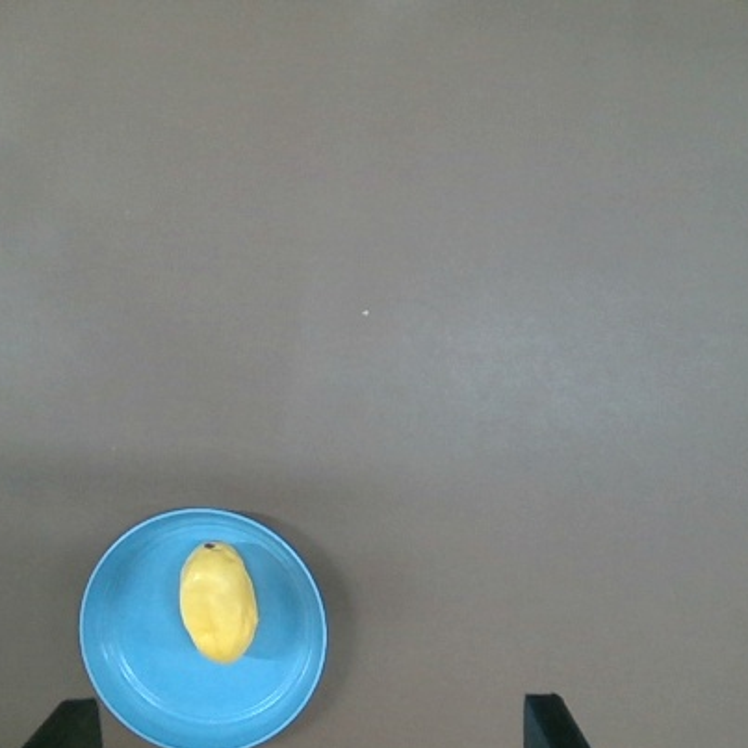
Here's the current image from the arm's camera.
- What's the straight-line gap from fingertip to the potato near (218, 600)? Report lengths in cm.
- approximately 36.9 centimetres
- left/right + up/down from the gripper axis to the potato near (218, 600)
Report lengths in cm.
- 8.9 centimetres left; 9.0 centimetres down
